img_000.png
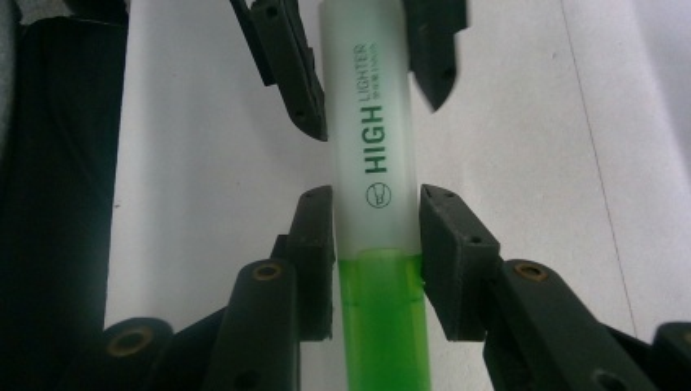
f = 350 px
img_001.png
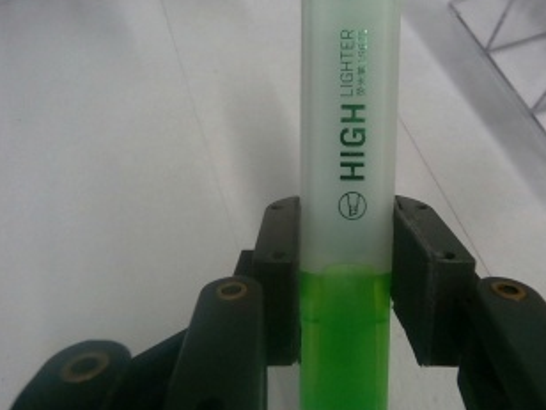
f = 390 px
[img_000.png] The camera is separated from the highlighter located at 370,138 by 3.3 in.
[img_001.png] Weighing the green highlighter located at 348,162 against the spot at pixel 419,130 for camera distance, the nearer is the green highlighter located at 348,162.
